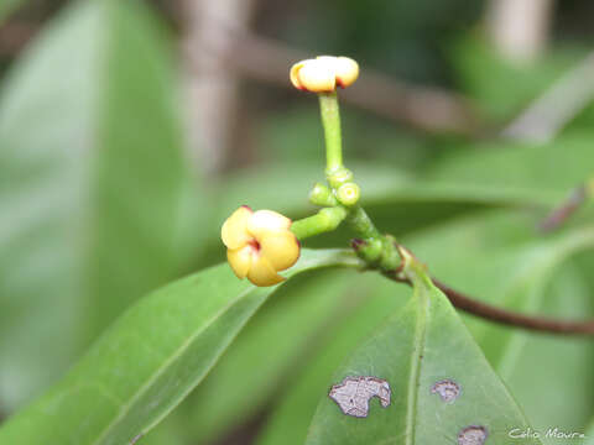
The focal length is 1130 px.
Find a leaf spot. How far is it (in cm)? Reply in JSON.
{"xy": [359, 394], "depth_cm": 14.1}
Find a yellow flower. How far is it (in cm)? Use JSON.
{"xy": [259, 245], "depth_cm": 13.5}
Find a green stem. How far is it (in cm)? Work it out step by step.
Position in the image: (339, 213)
Edge pixels: (319, 94), (370, 266)
Size in the image = sqrt((370 - 319)^2 + (266 - 94)^2) = 179 px
True size: about 2.2 cm
Distance = focal length * true size / size in the image = 1130 * 2.2 / 179 = 13.9 cm
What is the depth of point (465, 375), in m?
0.141
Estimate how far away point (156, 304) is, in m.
0.160
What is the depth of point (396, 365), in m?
0.144
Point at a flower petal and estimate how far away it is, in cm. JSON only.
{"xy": [236, 228], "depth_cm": 13.6}
